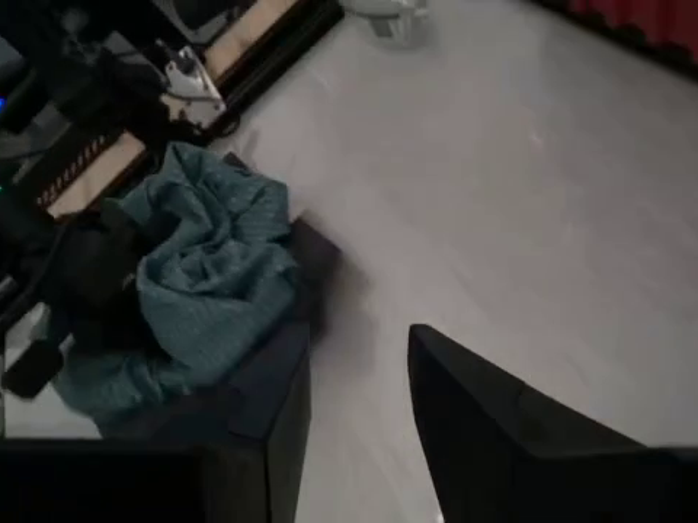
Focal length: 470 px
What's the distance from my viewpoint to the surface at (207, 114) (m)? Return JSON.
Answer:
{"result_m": 0.564}
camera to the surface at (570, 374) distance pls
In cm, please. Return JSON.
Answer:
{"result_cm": 29.5}
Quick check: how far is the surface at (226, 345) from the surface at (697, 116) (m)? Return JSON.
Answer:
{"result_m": 0.345}
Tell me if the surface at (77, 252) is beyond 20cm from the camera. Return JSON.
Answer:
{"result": true}
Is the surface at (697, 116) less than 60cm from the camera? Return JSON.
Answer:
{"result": true}
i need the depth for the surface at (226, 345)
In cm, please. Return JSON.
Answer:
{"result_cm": 31.7}
